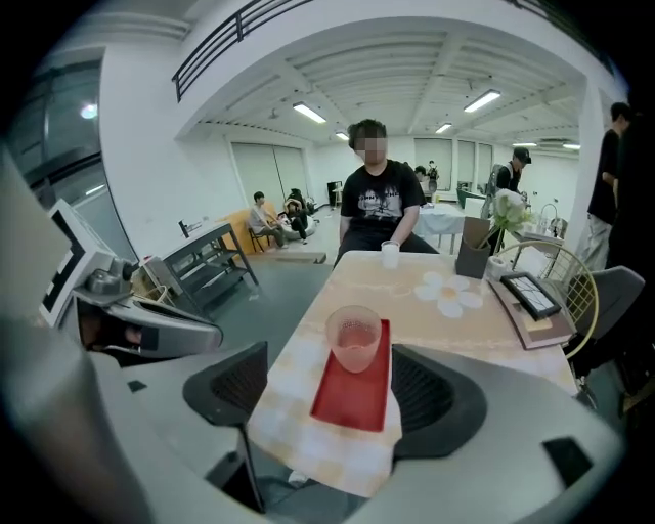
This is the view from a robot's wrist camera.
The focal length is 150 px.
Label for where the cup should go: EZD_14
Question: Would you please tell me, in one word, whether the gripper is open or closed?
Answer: Open

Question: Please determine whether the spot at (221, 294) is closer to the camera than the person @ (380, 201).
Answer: nope

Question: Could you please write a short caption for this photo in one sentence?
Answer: A person in a black T-shirt sits across a table with a translucent cup and a red tray on it.

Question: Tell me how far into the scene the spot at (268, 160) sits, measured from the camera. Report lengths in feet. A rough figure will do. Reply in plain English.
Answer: Looks like 11 ft.

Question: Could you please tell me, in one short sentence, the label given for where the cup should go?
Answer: The label for where the cup should go is EZD_14.

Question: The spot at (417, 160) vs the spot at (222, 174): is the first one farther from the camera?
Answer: yep

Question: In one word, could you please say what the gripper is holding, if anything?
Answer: Nothing

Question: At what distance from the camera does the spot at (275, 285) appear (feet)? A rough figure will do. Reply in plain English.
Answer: Close to 6 ft.

